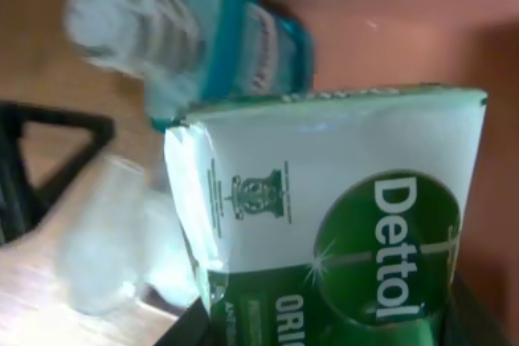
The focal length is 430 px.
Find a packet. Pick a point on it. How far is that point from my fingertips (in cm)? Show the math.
Where the fingertips would meet: pixel (309, 299), depth ≈ 9.5 cm
Packet: pixel (321, 176), depth ≈ 6.2 cm
Forward = object depth - fingertip depth = 6.2 - 9.5 = -3.3 cm
Right of the fingertips ≈ 0.2 cm
Down from the fingertips ≈ -3.0 cm
Straight-line distance = √(forward² + right² + down²) = √((-3.3)² + 0.2² + (-3.0)²) = 4.5 cm
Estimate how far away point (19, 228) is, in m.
0.201
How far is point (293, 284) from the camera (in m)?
0.066
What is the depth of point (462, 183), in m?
0.065
